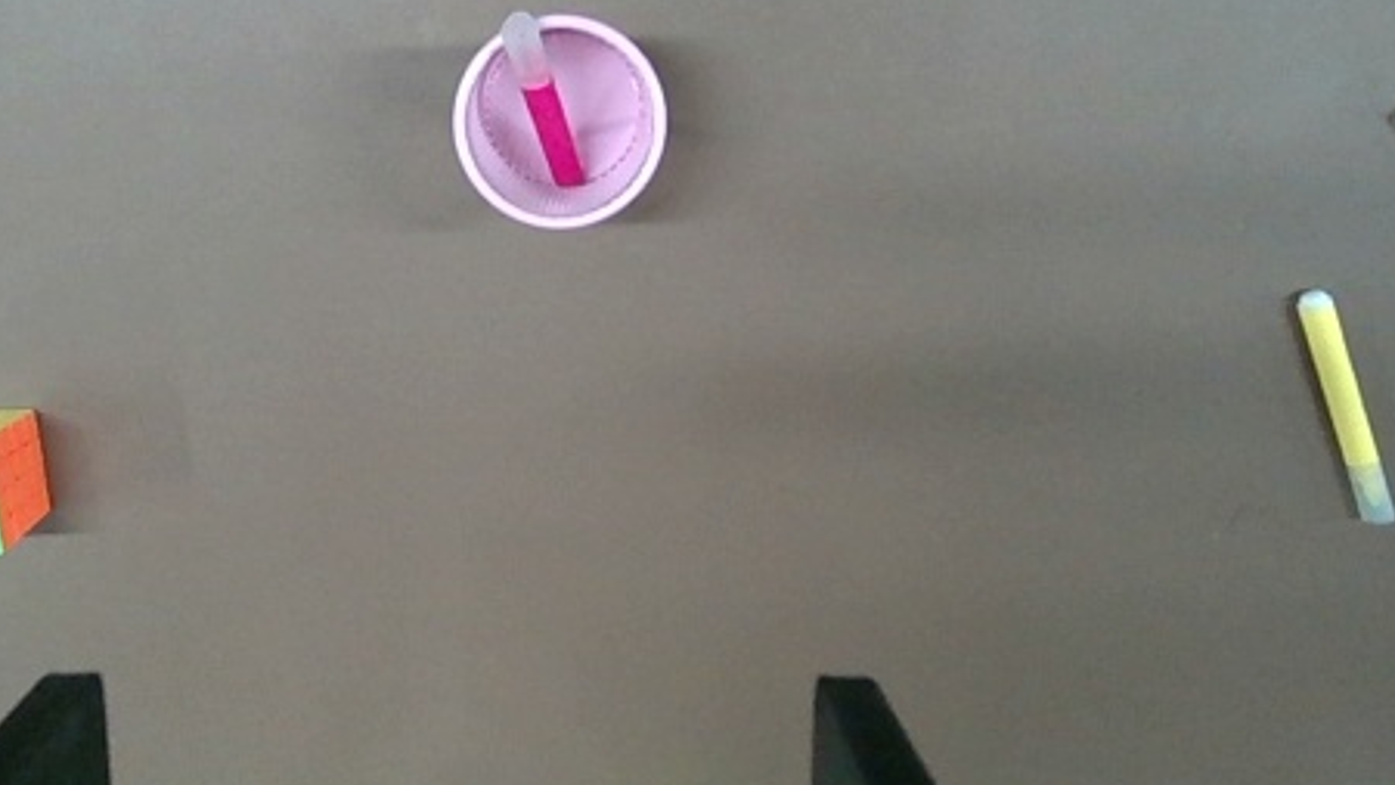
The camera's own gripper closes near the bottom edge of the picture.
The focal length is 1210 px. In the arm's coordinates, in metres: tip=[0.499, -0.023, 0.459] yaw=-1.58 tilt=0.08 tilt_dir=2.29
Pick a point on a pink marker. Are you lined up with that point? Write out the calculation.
Pink marker: at (522, 32)
Going straight down, the gripper lands at: (571, 288)
Offset right in the picture ~ -0.013 m
Offset up in the picture ~ 0.120 m
Picture right, in the arm's axes = (cos(yaw), sin(yaw)) = (cos(-1.58), sin(-1.58)) = (-0.009, -1.000)
Picture up, in the arm's axes = (-sin(yaw), cos(yaw)) = (1.000, -0.009)
Move = offset right * picture right + offset up * picture up = -0.013 * (-0.009, -1.000) + 0.120 * (1.000, -0.009) = (0.120, 0.012) m
Target = tip + move = (0.499, -0.023) + (0.120, 0.012) = (0.619, -0.011) m
Distance to move = sqrt(0.120**2 + 0.012**2) = 0.121 m
Lined up (within 0.02 m)? 0.121 >= 0.02, so no
